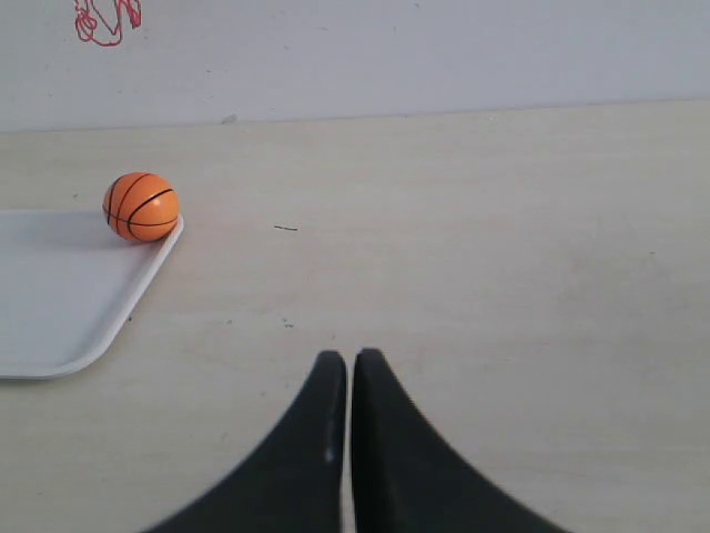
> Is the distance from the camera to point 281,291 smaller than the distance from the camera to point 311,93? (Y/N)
Y
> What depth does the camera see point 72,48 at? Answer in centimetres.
63.8 cm
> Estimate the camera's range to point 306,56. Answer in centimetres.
62.1 cm
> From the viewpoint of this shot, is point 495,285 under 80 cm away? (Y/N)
Y
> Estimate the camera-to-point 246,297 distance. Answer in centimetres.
40.6 cm
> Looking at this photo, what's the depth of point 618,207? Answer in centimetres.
46.0 cm
